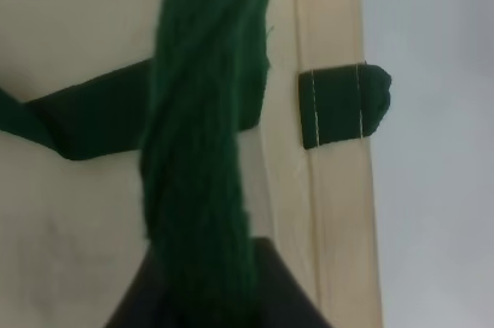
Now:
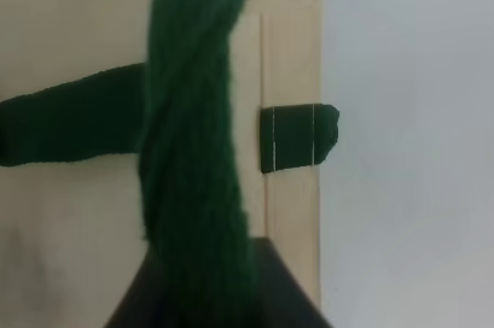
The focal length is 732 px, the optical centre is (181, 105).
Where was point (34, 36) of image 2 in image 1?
[57, 27]
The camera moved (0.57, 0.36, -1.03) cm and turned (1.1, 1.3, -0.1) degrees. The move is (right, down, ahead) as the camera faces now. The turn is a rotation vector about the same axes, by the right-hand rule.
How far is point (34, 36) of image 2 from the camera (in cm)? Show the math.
Match in image 1: (57, 27)
Lens distortion: small
Without the rotation = (57, 27) rotated by (-1.1, -1.3, 0.1) degrees = (40, 41)
Parallax in x = 40 - 34 = 6 px, too small to triangulate
Estimated depth ≈ 43.5 cm
